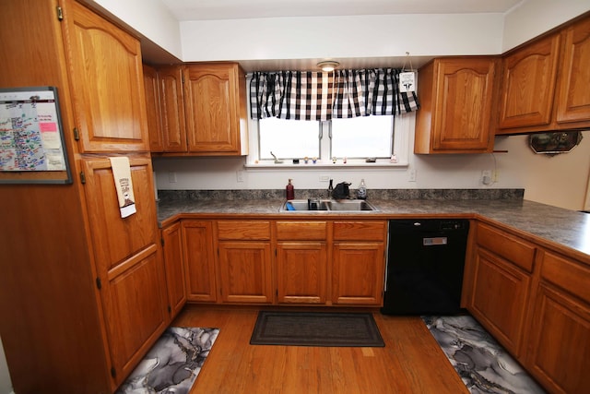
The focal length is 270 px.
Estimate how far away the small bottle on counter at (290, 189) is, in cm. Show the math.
Opposite edges: (289, 178), (290, 200)
Real size: about 21.3 cm
Apparent size = sqrt((290 - 289)^2 + (200 - 178)^2) = 22 px
Depth = focal length * real size / apparent size = 270 * 21.3 / 22 = 261.4 cm
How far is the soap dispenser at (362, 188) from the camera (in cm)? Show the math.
Opposite edges: (362, 179), (362, 199)
Real size: about 20.4 cm
Apparent size = 199 - 179 = 20 px
Depth = focal length * real size / apparent size = 270 * 20.4 / 20 = 275.4 cm
